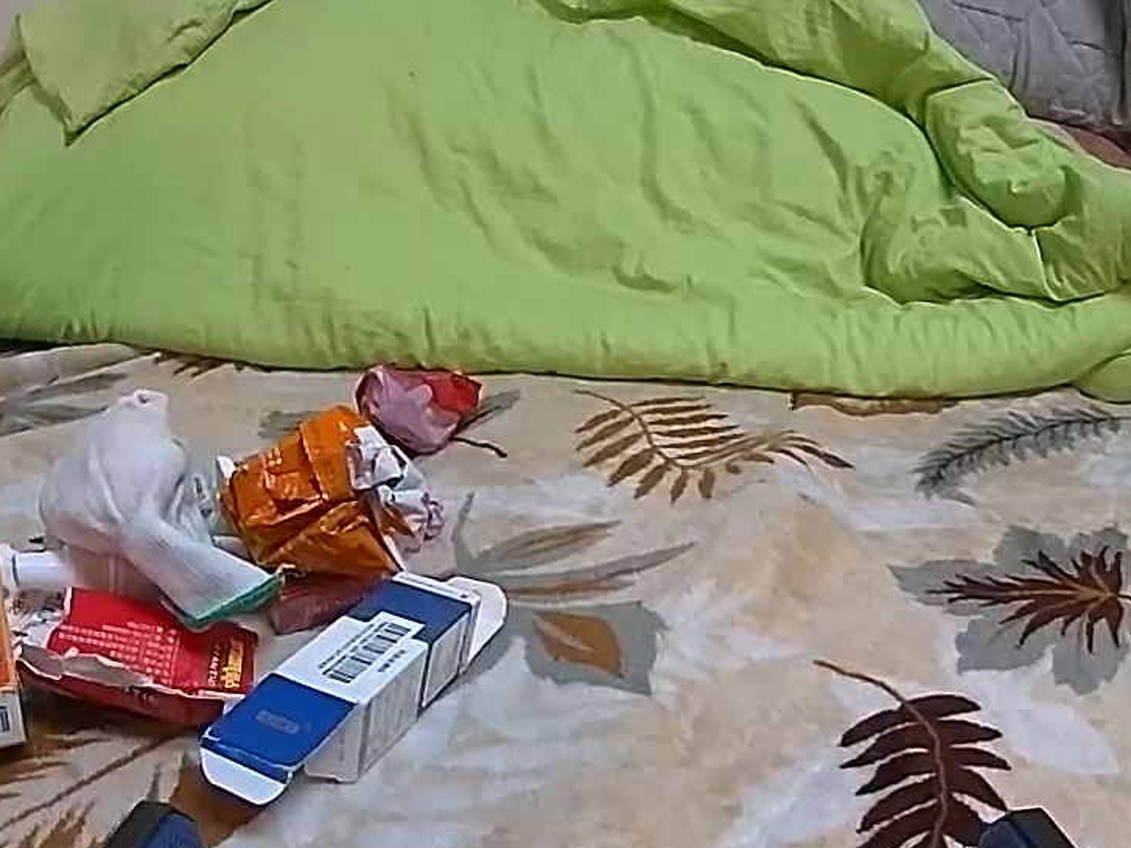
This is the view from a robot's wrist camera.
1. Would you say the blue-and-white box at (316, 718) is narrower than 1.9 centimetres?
No
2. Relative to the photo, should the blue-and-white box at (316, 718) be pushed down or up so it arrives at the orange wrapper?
up
